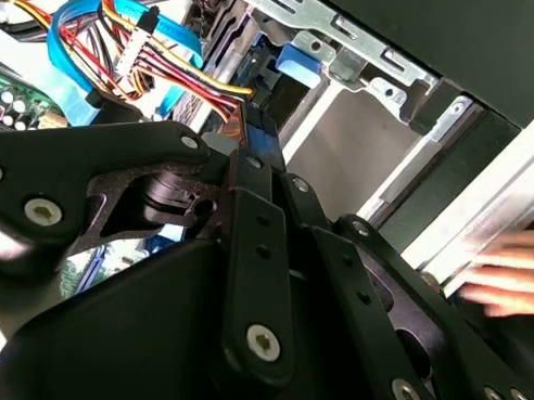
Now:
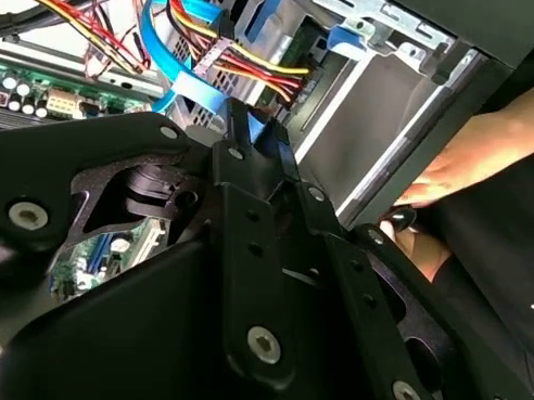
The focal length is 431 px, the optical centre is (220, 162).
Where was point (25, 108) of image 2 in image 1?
[17, 125]
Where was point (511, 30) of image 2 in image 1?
[512, 76]
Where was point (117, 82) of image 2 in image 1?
hidden
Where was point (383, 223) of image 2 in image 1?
hidden
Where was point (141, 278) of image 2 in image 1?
on the gripper
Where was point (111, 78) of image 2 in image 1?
hidden
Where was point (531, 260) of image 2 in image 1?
out of view
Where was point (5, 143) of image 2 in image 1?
on the gripper
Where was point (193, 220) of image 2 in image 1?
on the gripper
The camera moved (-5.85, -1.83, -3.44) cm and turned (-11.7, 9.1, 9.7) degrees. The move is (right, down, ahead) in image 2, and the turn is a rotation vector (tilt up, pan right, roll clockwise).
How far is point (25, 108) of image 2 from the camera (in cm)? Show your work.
Same point in image 1: (17, 125)
Lens distortion: small
Without the rotation = (17, 125) rotated by (11.7, -9.1, -9.7) degrees = (-95, 72)
Parallax in x = -95 - 25 = -120 px
Pixels from centre = -95 - 220 = -315 px
Depth = (focal length · move right - pixels from centre · move ahead) / parallax = (431 · (-5.85) - (-315) · (-3.44)) / (-120) = (-2521.35 - 1083.6) / (-120) = -3604.95 / (-120) = 30.0 cm
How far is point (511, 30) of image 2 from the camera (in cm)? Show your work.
Same point in image 1: (512, 76)
Lens distortion: small
Without the rotation = (512, 76) rotated by (11.7, -9.1, -9.7) degrees = (413, -51)
Parallax in x = 413 - 511 = -98 px
Pixels from centre = 413 - 220 = 193 px
Depth = (focal length · move right - pixels from centre · move ahead) / parallax = (431 · (-5.85) - 193 · (-3.44)) / (-98) = (-2521.35 - (-663.92)) / (-98) = -1857.43 / (-98) = 19.0 cm
